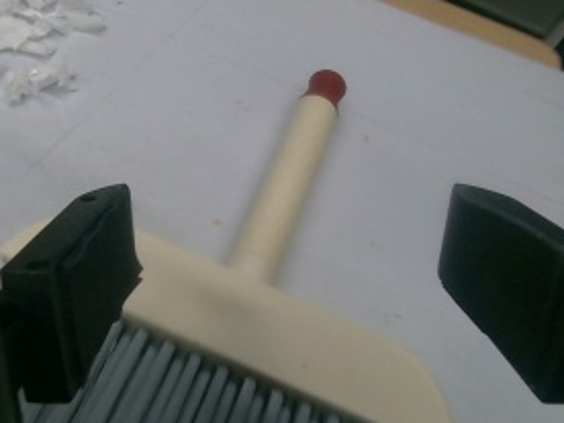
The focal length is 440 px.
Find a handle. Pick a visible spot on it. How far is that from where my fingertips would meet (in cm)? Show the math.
Where the fingertips would meet: pixel (287, 232), depth ≈ 11.2 cm
Handle: pixel (285, 193), depth ≈ 21.3 cm
Ahead = object depth − fingertip depth = 21.3 − 11.2 = 10.1 cm
Right of the fingertips ≈ 0.7 cm
Down from the fingertips ≈ -1.1 cm
Total distance = √(ahead² + right² + down²) = √(10.1² + 0.7² + (-1.1)²) = 10.2 cm
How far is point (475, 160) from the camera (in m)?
0.266
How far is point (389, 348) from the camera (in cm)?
15.5
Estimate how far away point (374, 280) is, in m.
0.200
